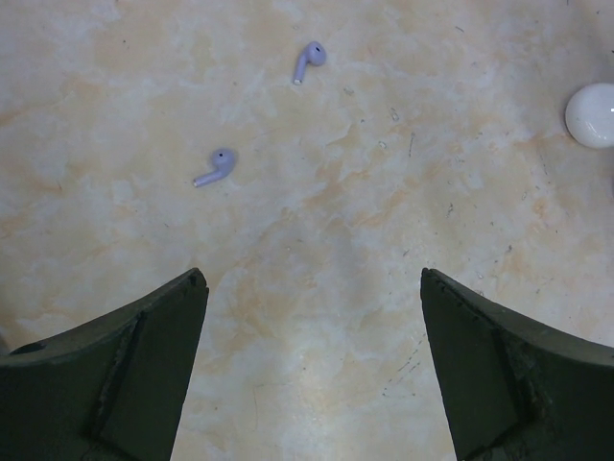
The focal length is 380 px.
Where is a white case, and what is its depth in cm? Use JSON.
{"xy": [592, 114], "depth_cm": 27.4}
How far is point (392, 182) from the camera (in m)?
0.273
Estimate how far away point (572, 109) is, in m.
0.281
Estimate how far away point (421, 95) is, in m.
0.282
